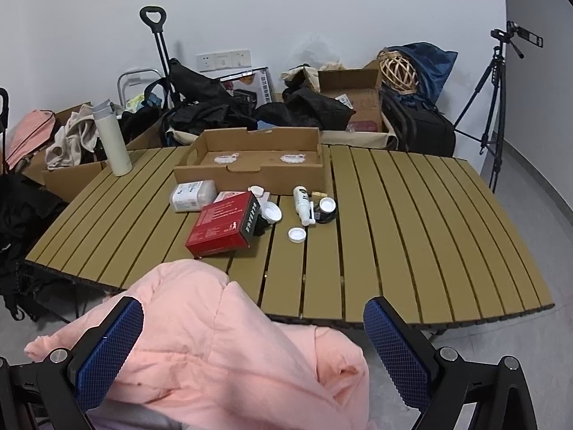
A person facing the same way as the camera: which side of the tall white flask is the loose white cap at [296, 234] on for them, left or right?
A) left
B) right
-> B
If this photo were flipped top to bottom, would the dark jar appear to the left or right of the tall white flask?
A) right
B) left
-> A
